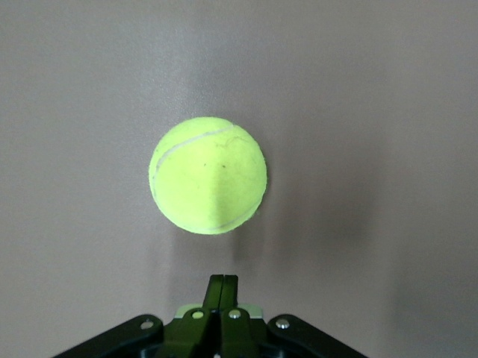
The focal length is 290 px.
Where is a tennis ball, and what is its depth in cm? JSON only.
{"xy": [208, 171], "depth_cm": 14.1}
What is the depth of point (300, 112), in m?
0.20
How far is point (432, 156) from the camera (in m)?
0.20
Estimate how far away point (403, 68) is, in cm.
19.5
